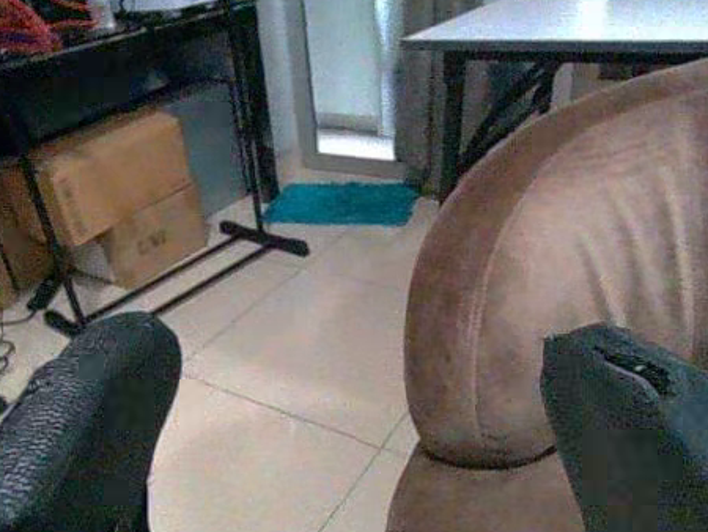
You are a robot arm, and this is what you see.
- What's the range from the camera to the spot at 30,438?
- 0.063 m.
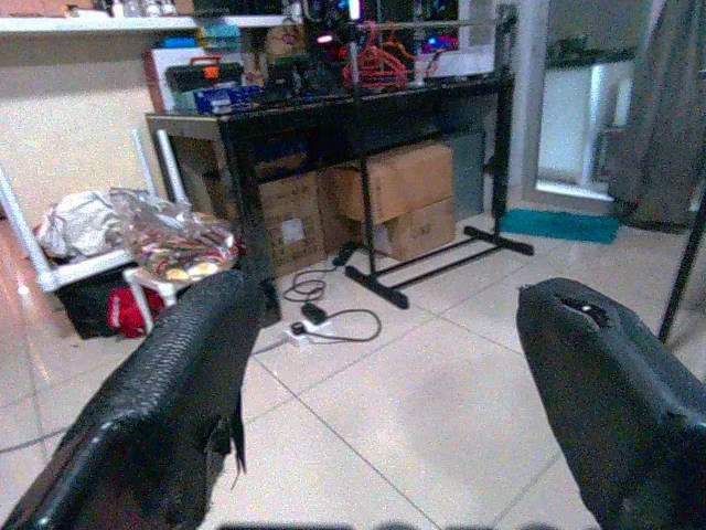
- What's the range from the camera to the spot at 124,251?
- 1.477 m.
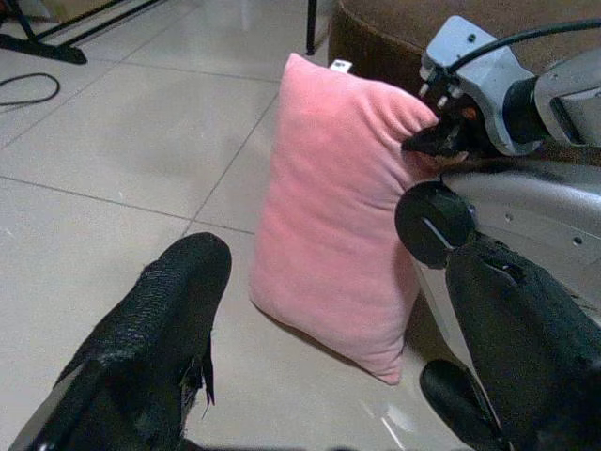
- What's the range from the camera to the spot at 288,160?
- 0.502 m.
